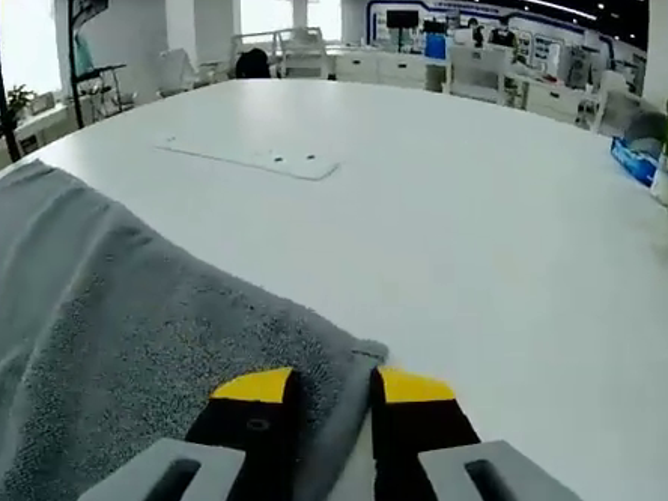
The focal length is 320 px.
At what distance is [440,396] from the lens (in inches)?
3.46

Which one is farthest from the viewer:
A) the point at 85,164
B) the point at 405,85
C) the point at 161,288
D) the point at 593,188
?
the point at 405,85

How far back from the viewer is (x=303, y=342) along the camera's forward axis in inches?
5.14

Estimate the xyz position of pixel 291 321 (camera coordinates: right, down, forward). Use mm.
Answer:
(-19, 32, 139)

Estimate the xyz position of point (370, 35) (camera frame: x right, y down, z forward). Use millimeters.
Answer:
(769, -4260, 5280)

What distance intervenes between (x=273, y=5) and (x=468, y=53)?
14.142 ft

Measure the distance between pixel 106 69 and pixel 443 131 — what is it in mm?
1919

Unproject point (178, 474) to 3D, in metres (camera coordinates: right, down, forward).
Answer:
(-0.034, 0.052, 0.052)

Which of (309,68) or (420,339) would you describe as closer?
(420,339)

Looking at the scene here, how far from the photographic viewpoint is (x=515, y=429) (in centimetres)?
9.8

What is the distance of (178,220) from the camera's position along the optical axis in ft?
0.72

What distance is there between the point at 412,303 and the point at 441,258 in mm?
44

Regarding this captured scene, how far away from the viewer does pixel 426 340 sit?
0.455ft

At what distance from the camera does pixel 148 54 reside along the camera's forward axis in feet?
11.51

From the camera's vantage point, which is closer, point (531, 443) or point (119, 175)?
point (531, 443)

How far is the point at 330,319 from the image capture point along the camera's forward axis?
150 millimetres

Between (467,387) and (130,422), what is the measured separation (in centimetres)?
14.1

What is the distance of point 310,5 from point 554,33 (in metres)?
4.95

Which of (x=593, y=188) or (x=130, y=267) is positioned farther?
(x=593, y=188)

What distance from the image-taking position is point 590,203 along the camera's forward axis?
24.7 cm

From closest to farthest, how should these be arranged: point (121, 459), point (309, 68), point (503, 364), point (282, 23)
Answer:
point (121, 459)
point (503, 364)
point (309, 68)
point (282, 23)

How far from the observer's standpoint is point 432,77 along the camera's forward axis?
2.17 metres

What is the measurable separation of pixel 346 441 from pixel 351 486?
0.060 feet
